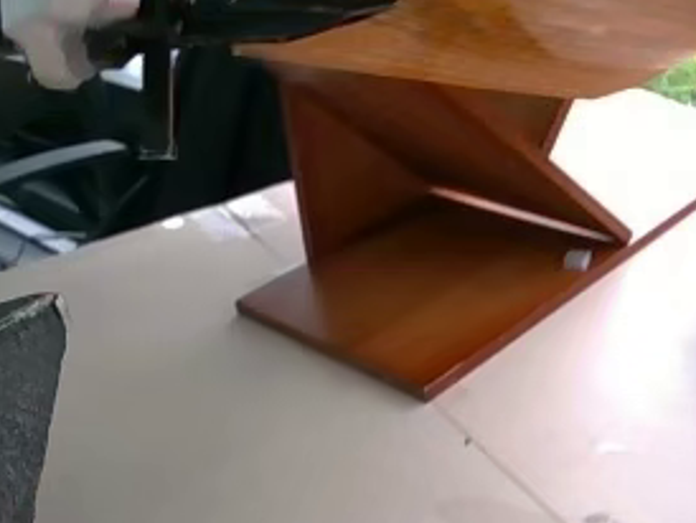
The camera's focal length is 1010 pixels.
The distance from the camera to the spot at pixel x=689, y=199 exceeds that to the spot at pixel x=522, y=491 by eight inches.
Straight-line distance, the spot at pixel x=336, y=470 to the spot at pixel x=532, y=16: nine inches.
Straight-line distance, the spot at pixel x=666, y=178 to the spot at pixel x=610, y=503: thirteen inches.
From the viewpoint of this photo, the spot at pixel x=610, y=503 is sixteen inches away.
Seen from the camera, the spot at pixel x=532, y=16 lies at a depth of twelve inches.
